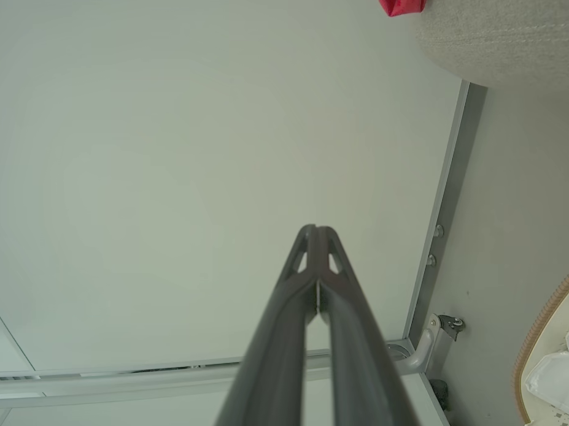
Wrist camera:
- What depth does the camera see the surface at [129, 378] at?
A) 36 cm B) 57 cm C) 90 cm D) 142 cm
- C
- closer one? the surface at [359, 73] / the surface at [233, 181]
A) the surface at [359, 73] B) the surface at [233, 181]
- A
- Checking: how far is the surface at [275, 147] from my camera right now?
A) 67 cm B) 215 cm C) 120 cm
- A
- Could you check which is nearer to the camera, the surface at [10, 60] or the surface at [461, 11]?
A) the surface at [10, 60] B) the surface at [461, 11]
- B
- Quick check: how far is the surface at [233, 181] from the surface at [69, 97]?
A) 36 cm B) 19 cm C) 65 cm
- A
